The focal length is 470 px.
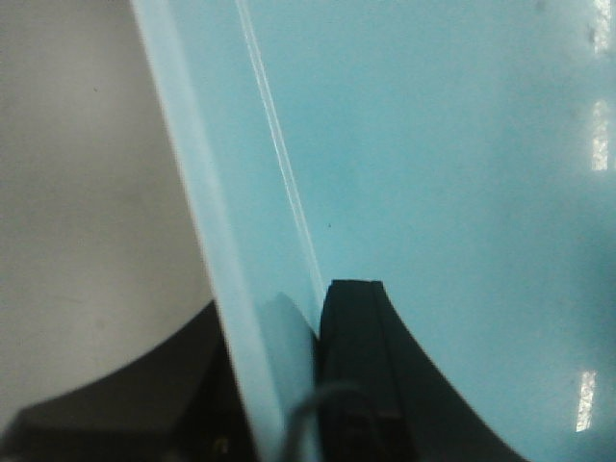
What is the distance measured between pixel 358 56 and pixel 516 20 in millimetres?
60

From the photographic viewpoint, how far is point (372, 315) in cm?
9.7

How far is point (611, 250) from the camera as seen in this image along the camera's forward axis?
0.608 ft

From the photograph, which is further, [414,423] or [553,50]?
[553,50]

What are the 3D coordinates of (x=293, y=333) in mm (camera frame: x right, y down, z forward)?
(-1, 24, 91)

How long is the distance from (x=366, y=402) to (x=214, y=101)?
0.283ft

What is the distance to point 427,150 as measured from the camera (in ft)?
0.608

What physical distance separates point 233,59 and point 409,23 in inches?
2.67

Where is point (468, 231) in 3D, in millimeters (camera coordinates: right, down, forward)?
(68, 9, 190)

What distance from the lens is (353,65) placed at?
0.180 m

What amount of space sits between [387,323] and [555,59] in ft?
0.462

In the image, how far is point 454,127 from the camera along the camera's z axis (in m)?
0.183

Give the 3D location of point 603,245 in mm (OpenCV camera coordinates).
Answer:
(122, 14, 190)

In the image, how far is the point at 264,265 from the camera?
10.8 cm

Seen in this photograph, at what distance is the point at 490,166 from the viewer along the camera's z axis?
0.184 meters

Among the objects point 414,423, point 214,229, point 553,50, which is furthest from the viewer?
point 553,50

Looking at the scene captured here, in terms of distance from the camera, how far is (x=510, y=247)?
190 mm

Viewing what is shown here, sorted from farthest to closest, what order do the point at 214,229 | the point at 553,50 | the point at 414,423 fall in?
the point at 553,50, the point at 214,229, the point at 414,423

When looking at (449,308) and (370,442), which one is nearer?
(370,442)

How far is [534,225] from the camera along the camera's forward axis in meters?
0.188

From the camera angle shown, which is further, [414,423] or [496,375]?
[496,375]

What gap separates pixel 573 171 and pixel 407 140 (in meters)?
0.064

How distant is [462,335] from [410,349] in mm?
125
